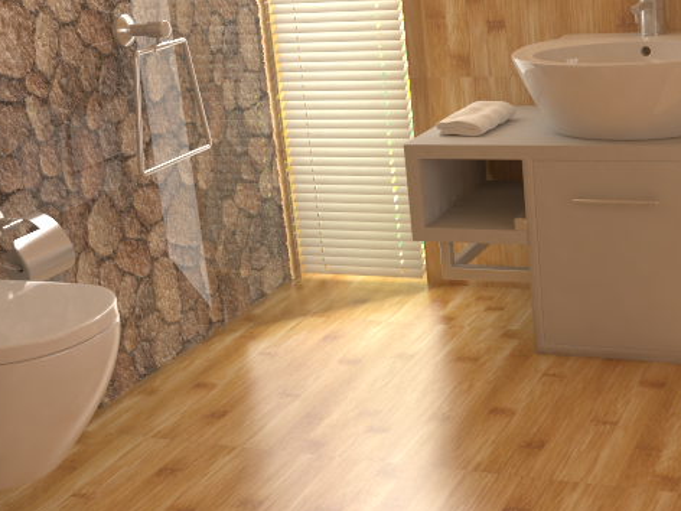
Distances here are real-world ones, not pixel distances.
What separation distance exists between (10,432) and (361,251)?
1.84 m

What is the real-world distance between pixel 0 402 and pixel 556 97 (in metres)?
1.54

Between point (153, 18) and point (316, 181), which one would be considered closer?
point (153, 18)

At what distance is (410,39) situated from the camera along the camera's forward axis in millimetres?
3803

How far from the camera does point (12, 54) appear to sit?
2980 millimetres

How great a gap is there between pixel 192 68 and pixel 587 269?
1.16m

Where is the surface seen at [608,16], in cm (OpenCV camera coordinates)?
(75, -67, 351)

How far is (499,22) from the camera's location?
366 centimetres

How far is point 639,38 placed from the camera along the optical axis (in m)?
3.38

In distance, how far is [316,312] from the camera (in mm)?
3894

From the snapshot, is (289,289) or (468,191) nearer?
(468,191)

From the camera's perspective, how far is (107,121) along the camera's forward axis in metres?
3.30

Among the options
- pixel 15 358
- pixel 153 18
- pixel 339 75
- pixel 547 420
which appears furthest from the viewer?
pixel 339 75

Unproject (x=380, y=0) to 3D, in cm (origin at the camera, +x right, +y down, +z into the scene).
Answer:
(12, -76, 383)

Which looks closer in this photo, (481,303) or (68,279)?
(68,279)

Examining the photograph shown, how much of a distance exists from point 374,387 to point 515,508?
30.0 inches

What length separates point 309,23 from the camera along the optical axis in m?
3.96

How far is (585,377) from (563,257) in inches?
12.3

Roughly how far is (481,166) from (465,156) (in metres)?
0.49

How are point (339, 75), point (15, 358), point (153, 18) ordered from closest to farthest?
point (15, 358) → point (153, 18) → point (339, 75)

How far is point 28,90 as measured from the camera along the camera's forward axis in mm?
3030

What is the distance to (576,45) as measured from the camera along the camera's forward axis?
3.40 meters

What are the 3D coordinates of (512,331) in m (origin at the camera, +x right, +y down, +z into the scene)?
(0.48, 0.21, 3.56)
